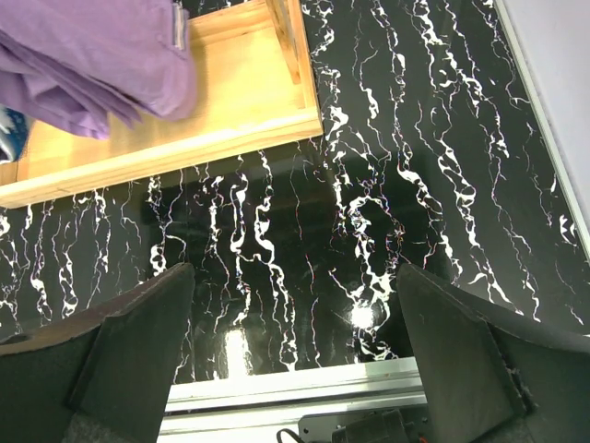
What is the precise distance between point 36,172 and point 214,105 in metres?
0.35

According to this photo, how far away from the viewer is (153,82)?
0.49m

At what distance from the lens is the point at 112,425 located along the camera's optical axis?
0.279ft

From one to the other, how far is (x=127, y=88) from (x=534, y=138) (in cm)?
54.5

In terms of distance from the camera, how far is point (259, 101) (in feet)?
1.88

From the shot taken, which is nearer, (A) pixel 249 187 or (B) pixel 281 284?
(B) pixel 281 284

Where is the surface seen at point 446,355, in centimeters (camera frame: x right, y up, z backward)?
(4.2, -3.7, -10.2)

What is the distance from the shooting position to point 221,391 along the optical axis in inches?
18.71

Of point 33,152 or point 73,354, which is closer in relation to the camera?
point 73,354

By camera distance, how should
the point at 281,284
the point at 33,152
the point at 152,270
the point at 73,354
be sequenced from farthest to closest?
the point at 33,152 → the point at 152,270 → the point at 281,284 → the point at 73,354

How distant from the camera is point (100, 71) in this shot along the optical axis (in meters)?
0.44

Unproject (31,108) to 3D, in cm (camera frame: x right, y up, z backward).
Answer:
(-34.6, 15.2, -46.3)

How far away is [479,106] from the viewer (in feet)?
1.65

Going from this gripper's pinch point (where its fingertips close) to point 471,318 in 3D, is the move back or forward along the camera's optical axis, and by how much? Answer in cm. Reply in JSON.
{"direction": "back", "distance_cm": 6.2}

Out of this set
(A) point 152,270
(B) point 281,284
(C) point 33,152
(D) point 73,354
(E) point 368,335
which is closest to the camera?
(D) point 73,354

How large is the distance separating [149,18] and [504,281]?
22.58 inches

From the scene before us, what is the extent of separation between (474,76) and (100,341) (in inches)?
22.83

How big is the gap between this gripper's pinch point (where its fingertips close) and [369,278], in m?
0.34

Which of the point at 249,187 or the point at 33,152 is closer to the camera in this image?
the point at 249,187

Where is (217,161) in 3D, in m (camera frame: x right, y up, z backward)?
(-0.128, 0.100, -0.568)

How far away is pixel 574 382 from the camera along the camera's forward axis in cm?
5.5

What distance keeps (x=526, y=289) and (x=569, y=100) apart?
245mm

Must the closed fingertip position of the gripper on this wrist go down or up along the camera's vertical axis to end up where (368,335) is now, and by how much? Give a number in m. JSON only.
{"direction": "down", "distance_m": 0.120}

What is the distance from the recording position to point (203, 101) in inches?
23.50

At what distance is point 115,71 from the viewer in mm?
448

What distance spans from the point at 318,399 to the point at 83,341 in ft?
1.41

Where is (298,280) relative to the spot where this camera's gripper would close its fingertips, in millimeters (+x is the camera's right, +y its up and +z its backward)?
(1, -55, -345)
